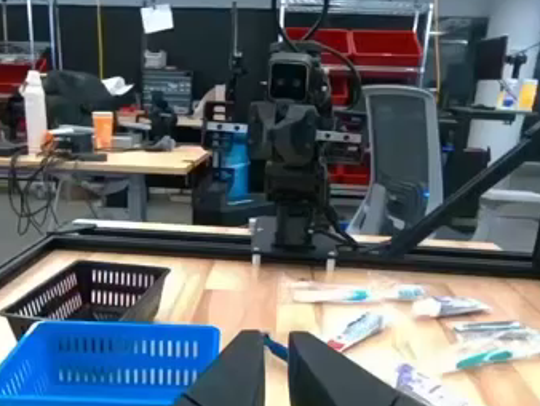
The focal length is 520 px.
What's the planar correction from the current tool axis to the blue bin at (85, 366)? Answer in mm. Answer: left 131; down 167
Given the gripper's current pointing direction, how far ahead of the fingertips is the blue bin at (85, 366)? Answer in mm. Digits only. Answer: 278
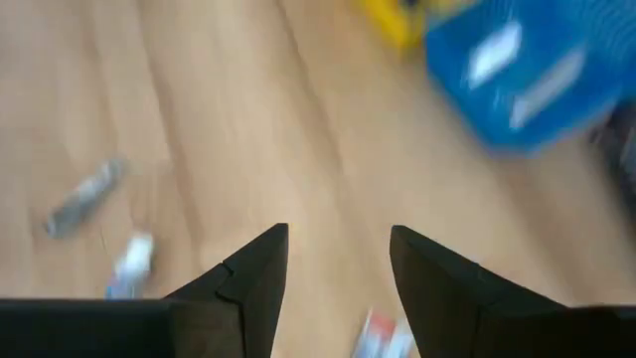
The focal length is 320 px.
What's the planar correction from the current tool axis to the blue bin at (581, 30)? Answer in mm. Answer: right 210; up 79
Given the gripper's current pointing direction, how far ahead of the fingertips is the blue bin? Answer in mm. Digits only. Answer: 196
